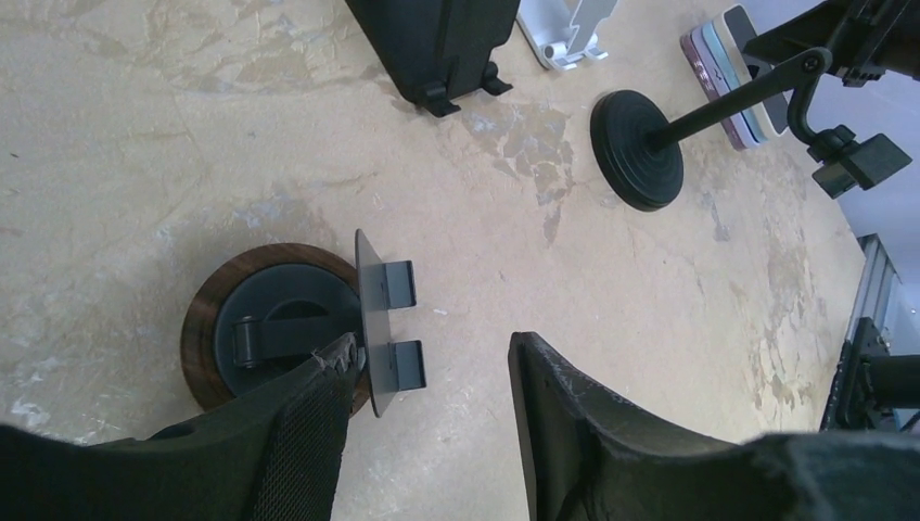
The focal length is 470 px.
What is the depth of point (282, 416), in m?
0.087
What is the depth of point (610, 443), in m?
0.066
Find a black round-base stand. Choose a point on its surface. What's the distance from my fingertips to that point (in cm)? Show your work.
Where the fingertips would meet: pixel (442, 344), depth ≈ 14.8 cm
Black round-base stand: pixel (643, 170), depth ≈ 39.4 cm
Forward = object depth - fingertip depth = 39.4 - 14.8 = 24.6 cm
Right of the fingertips ≈ 15.8 cm
Down from the fingertips ≈ -10.5 cm
Total distance = sqrt(forward^2 + right^2 + down^2) = sqrt(24.6^2 + 15.8^2 + (-10.5)^2) = 31.1 cm
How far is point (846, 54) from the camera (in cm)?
40.3
